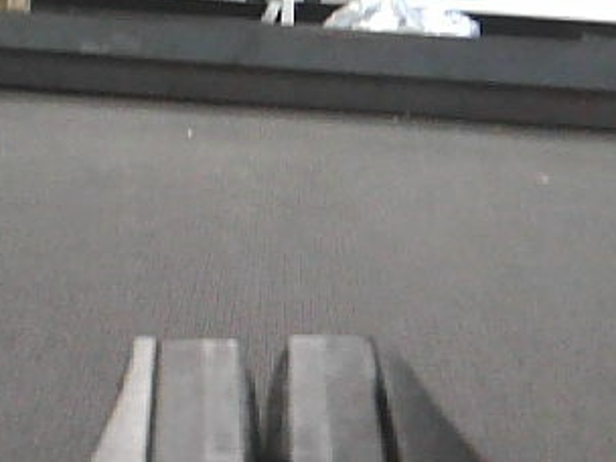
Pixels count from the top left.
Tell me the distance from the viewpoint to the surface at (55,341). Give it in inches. About 19.2 in.
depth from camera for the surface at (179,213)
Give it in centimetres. The camera is 66.5 cm from the surface at (179,213).
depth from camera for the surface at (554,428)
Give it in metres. Its depth is about 0.456 m.
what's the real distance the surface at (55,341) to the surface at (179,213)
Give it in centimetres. Around 19.3 cm, point to point.
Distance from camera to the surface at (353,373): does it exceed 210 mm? Nope.
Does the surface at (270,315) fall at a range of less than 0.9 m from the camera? Yep.
